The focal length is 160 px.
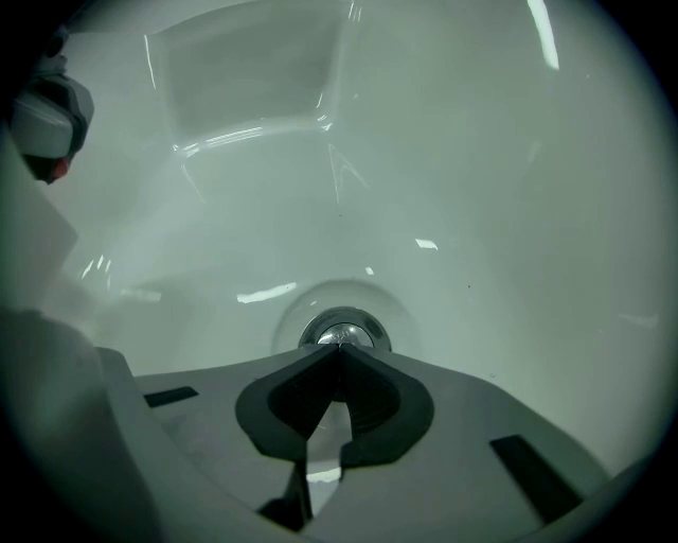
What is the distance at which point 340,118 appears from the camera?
12.89 inches

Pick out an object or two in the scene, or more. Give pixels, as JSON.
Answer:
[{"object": "drain stopper", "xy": [342, 331]}]

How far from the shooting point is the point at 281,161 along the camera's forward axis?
314 mm

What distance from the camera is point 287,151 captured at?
0.323 meters

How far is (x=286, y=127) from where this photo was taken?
1.179ft

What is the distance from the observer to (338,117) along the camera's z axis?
32.9 cm
